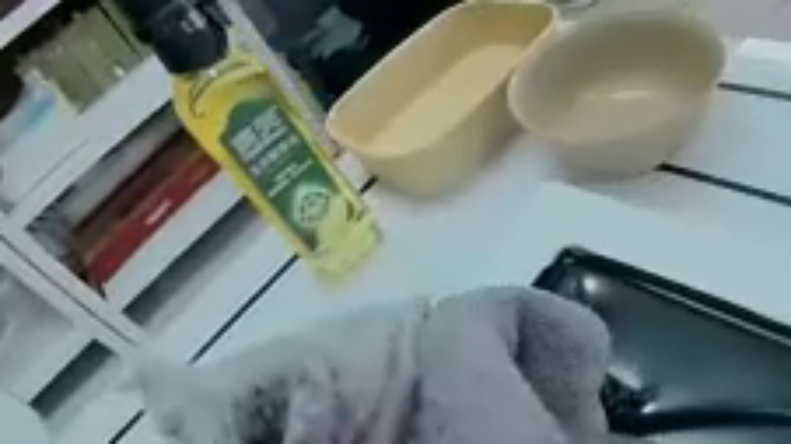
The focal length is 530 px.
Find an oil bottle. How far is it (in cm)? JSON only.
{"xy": [236, 106], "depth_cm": 25.1}
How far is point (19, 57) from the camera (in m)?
1.510
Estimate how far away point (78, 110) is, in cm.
167.5
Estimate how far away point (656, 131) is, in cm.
24.9
